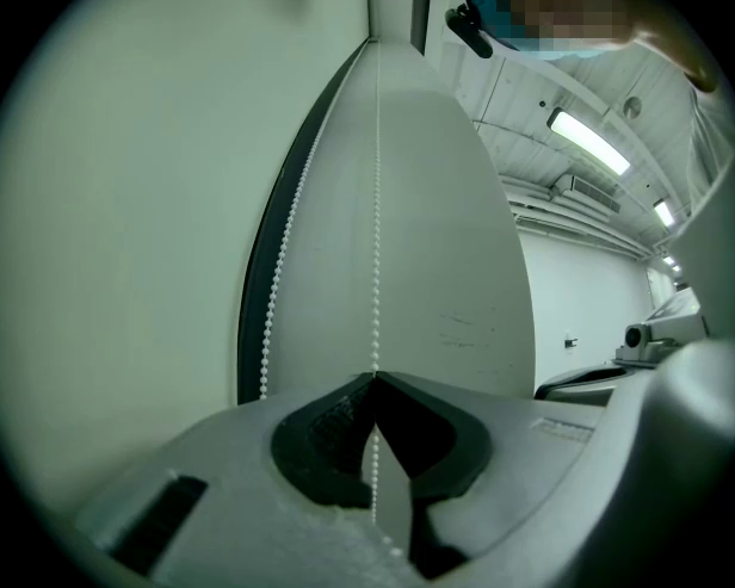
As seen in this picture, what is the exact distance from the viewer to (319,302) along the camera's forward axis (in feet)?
0.47

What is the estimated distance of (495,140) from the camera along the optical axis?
106.3 centimetres

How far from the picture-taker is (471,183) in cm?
16.0

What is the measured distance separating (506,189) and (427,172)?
193.7 centimetres

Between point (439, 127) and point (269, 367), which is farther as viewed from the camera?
point (439, 127)

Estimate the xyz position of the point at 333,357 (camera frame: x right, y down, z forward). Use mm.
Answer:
(-26, 48, 132)

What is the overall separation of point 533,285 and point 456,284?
2255 millimetres

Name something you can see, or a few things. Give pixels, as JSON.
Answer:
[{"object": "white bead chain", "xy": [376, 222]}]

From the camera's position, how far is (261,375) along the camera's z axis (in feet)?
0.44

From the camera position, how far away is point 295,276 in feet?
0.48

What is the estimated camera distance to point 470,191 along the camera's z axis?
0.16 meters

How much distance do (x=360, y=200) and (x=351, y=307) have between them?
10.2 cm

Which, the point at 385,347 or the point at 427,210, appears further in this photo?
the point at 427,210

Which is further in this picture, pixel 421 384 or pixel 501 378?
pixel 501 378

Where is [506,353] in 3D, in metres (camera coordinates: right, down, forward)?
(0.114, 0.050, 0.123)

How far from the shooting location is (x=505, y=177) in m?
1.37

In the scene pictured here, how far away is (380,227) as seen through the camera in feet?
0.50

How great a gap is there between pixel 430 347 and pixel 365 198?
14.5cm
